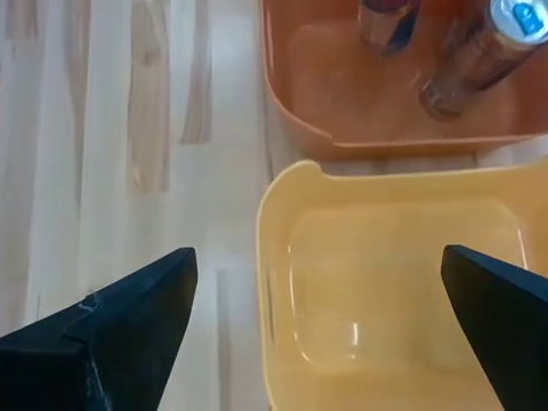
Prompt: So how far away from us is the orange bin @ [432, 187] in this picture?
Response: Looks like 32.0 cm.

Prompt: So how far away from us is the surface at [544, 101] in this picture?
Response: Looks like 32.7 cm.

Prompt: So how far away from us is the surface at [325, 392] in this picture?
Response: Looks like 30.6 cm.

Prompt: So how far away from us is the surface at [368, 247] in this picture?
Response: Looks like 35.0 cm.

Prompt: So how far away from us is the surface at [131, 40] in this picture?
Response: Looks like 40.4 cm.

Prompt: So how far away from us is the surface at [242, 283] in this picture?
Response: Looks like 35.2 cm.

